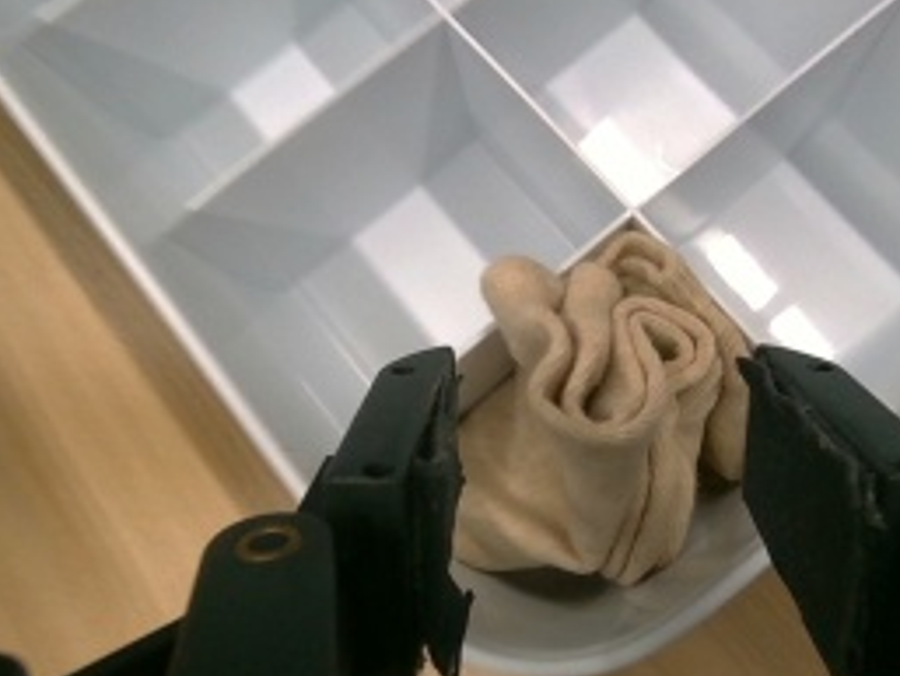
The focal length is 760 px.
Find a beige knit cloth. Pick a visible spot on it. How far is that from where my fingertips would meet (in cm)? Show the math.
Where the fingertips would meet: at (598, 397), depth ~ 11.2 cm
Beige knit cloth: at (586, 439), depth ~ 12.4 cm
Ahead = object depth - fingertip depth = 12.4 - 11.2 = 1.2 cm
Right of the fingertips ~ -0.1 cm
Down from the fingertips ~ 0.8 cm
Distance = sqrt(ahead**2 + right**2 + down**2) = sqrt(1.2**2 + (-0.1)**2 + 0.8**2) = 1.4 cm
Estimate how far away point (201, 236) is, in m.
0.167
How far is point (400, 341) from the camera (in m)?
0.207
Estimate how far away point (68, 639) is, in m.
0.201
